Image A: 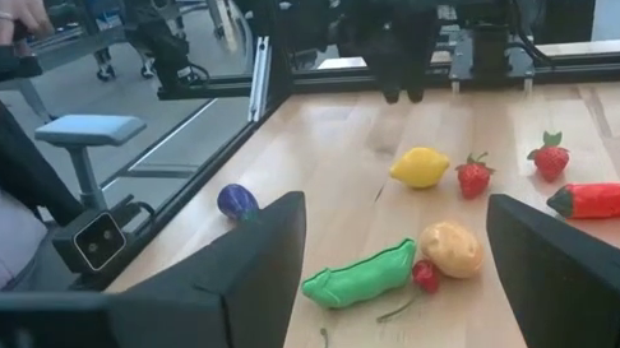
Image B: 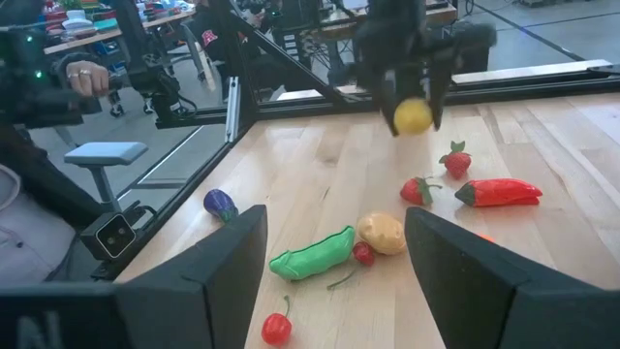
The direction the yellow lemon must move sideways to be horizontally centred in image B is left.
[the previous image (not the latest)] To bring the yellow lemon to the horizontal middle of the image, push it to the left.
